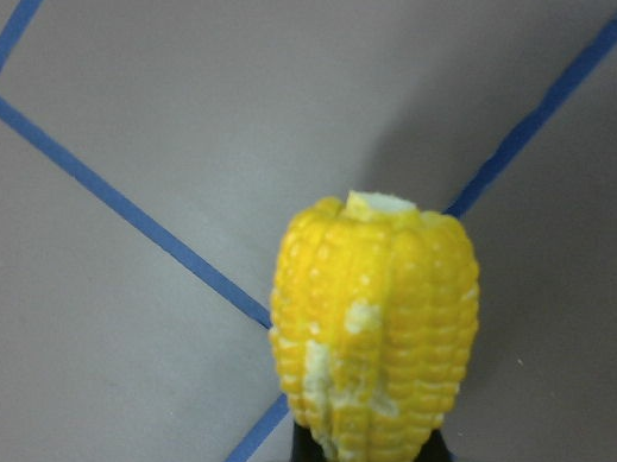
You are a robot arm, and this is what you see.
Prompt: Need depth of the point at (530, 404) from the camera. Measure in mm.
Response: 296 millimeters.

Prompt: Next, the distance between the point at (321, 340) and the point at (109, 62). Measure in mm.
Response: 224 millimeters.

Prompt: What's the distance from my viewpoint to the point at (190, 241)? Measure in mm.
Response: 304 millimeters.

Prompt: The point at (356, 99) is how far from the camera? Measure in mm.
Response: 280 millimeters.

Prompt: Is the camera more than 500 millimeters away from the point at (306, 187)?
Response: No.

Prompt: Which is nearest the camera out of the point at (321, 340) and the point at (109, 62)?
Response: The point at (321, 340).

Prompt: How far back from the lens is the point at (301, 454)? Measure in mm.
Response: 129 millimeters.

